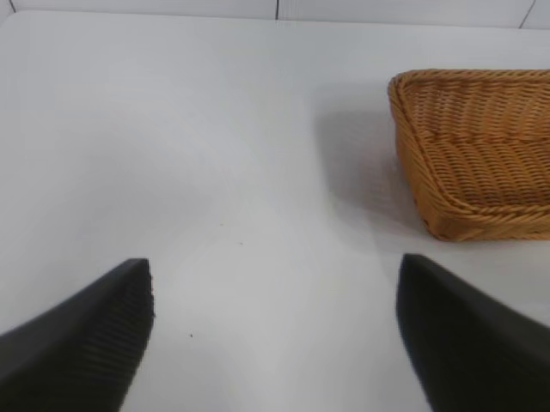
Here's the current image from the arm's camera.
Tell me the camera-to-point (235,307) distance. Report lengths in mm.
Measured from the camera, point (235,307) is 386 mm away.

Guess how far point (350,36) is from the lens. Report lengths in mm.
In this image, the depth of point (350,36) is roughly 681 mm.

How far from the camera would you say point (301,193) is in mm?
From where the picture was taken, point (301,193) is about 474 mm away.

